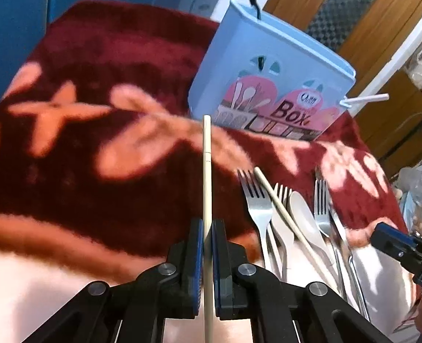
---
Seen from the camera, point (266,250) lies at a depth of 164 mm.
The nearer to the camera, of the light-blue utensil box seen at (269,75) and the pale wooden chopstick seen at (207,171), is the pale wooden chopstick.
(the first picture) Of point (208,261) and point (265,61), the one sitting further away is point (265,61).
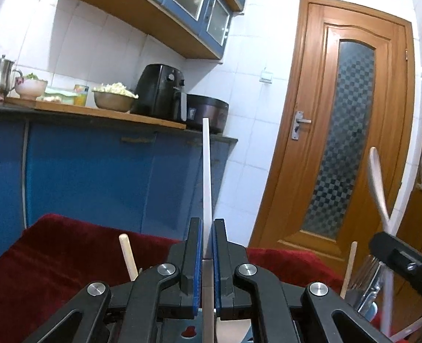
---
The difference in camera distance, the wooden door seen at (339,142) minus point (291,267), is 832 mm.
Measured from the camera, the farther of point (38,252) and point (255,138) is point (255,138).
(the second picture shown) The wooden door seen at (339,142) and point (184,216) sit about 1002 mm from each other.
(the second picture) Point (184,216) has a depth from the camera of 1164 mm.
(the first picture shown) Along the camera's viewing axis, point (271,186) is 205 mm out.
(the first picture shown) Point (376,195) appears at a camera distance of 285 mm.
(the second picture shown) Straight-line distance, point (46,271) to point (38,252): 44 mm.
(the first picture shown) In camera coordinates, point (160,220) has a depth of 150 mm.
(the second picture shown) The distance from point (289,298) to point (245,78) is 1514 mm.
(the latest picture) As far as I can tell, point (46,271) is 214 mm from the camera.
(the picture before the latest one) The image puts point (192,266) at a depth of 83 mm.
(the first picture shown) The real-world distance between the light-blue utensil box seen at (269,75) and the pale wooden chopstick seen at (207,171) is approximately 111 mm.
